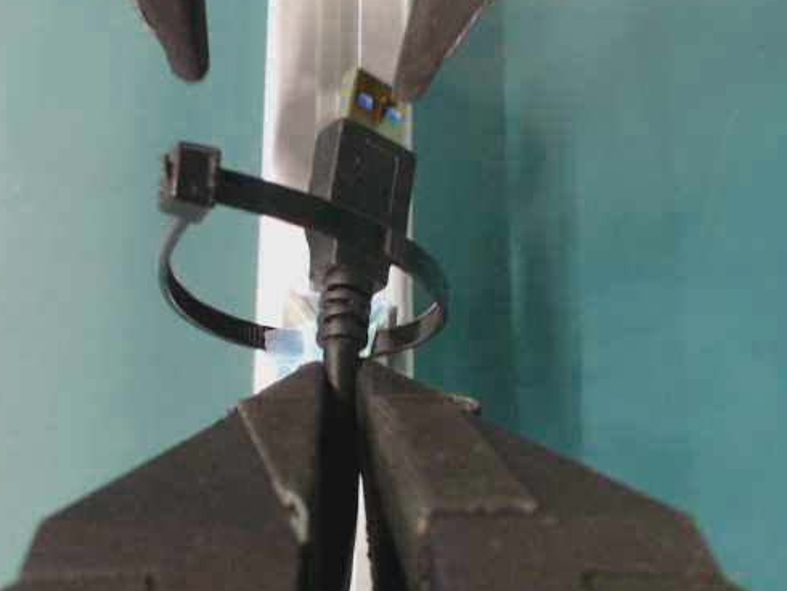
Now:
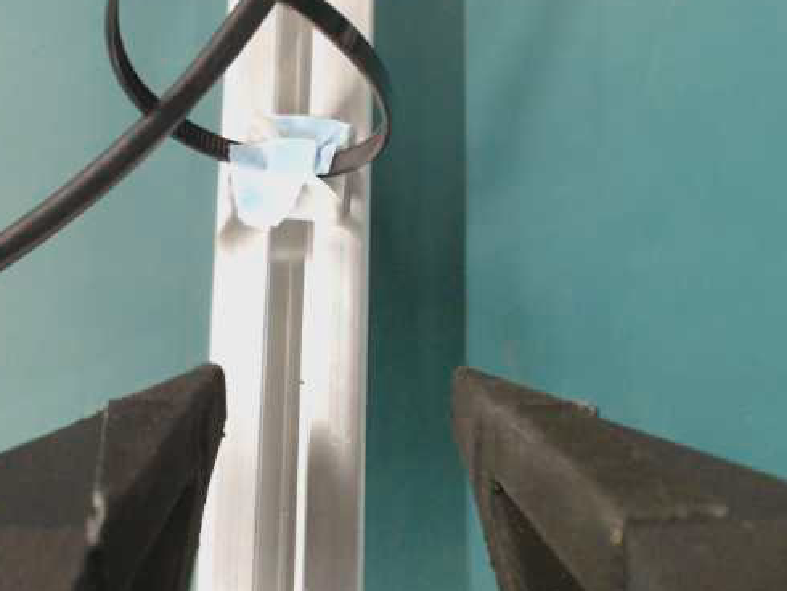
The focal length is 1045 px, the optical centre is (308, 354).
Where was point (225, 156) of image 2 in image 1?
[261, 345]
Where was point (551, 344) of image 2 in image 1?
hidden
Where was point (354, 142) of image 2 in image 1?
[396, 322]
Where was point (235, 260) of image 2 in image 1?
hidden
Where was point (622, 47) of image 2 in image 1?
[671, 188]
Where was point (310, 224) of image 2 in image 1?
hidden
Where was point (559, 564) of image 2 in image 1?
on the gripper
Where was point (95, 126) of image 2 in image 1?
[124, 292]
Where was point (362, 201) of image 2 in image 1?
hidden
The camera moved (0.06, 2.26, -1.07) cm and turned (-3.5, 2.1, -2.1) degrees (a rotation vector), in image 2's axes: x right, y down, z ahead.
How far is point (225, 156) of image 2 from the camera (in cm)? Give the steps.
Match in image 1: (261, 345)
Lens distortion: small
Corrected for the turn = (261, 345) rotated by (3.5, -2.1, 2.1) degrees = (224, 279)
Parallax in y = 279 − 156 = 123 px
Pixels from centre = 279 − 354 = -75 px
Depth = (focal length × move down − pixels from centre × move ahead) / parallax = (1045 × 2.26 − (-75) × (-1.07)) / 123 = (2361.7 − 80.25) / 123 = 2281.45 / 123 = 18.5 cm
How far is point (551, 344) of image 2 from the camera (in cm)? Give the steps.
Match in image 1: hidden, so can't triangulate
Estimated depth ≈ 21.7 cm
